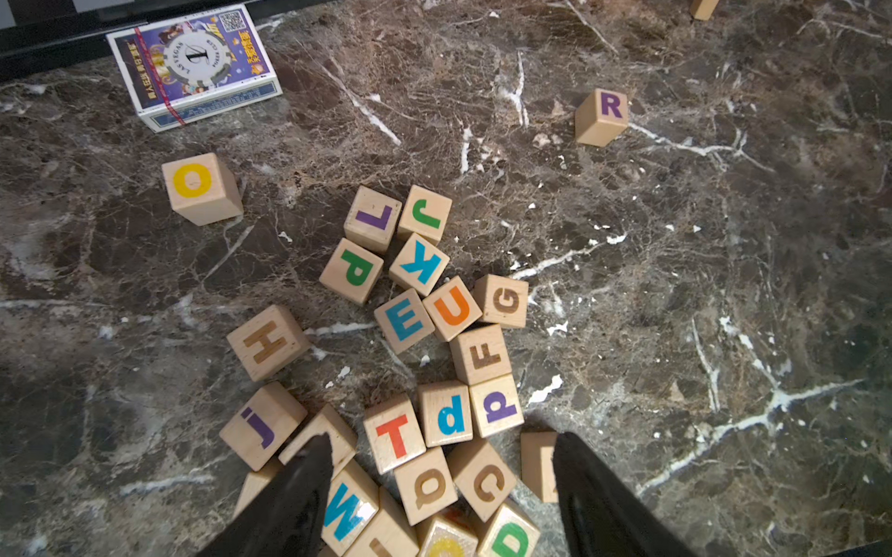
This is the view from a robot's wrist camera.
Suppose a half-photo thumbnail must include the letter block at column 267, row 418. Which half, left or right, should it show?
A) left
B) right
=> A
Filling the blank in 'the letter block at column 267, row 418 is to the ___ of the brown letter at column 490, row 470', which word makes it true, left or right?
A) right
B) left
=> B
